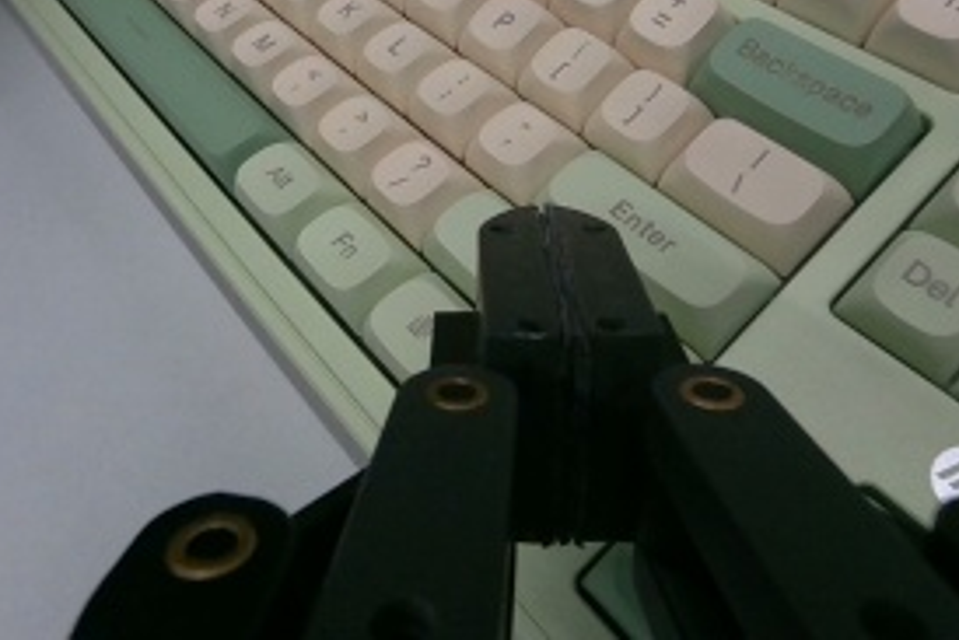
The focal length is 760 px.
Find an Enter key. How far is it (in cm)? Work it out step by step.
Position in the image: (659, 250)
Edges: (580, 158), (744, 322)
Span in the image = sqrt((744 - 580)**2 + (322 - 158)**2) = 232 px
Physical span ~ 3.9 cm
Depth = focal length * physical span / span in the image = 760 * 3.9 / 232 = 12.8 cm
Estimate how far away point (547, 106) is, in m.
0.149
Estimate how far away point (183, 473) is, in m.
0.152
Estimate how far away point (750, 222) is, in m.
0.122
